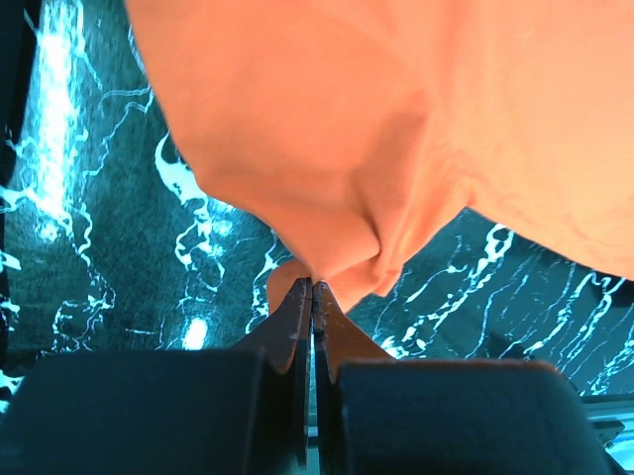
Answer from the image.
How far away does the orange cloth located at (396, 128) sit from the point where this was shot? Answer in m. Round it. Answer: About 0.20 metres
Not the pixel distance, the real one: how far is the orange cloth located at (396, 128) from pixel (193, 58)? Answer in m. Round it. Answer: About 0.10 metres
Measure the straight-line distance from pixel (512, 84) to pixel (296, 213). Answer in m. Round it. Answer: About 0.14 metres
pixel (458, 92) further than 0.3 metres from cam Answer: Nope
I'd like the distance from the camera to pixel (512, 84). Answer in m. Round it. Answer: About 0.22 metres
